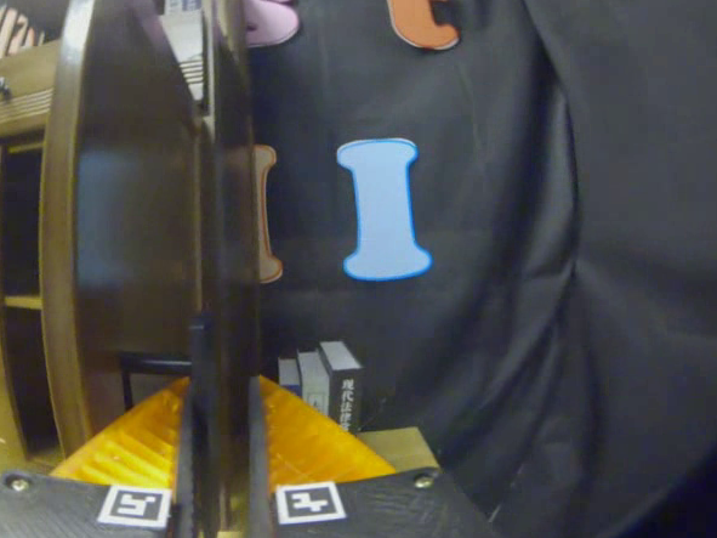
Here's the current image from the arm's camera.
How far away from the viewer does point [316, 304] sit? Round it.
about 28 in
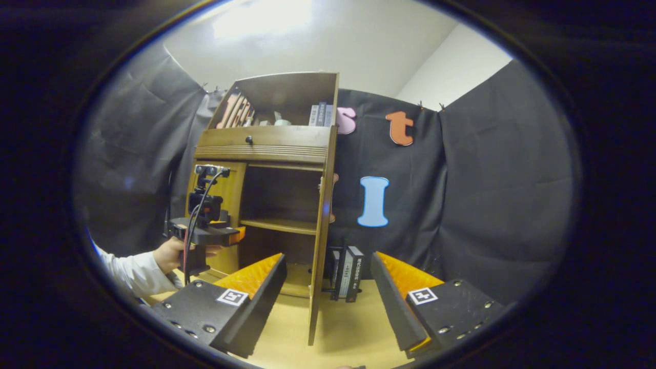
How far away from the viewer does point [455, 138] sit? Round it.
about 29 in
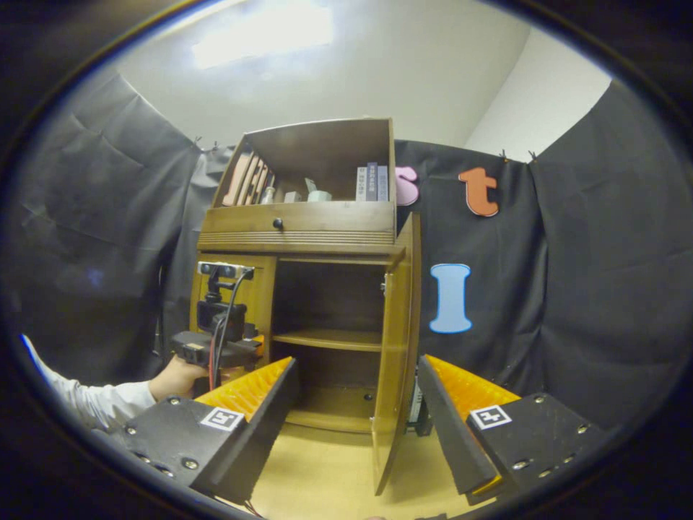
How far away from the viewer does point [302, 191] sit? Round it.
about 37 in
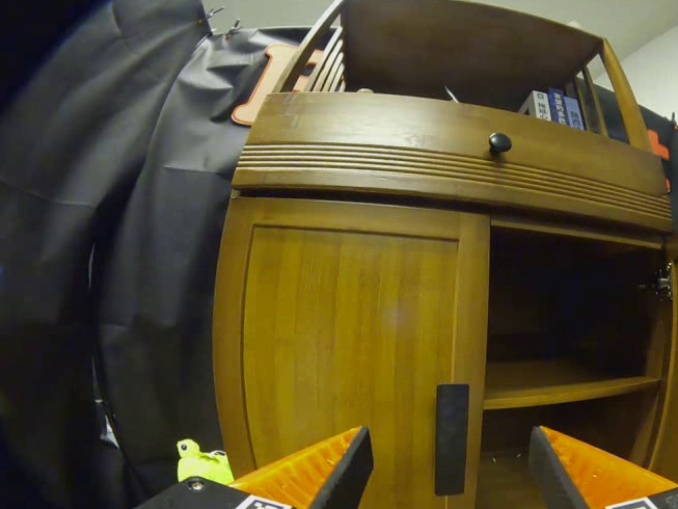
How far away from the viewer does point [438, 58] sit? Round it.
about 26 in
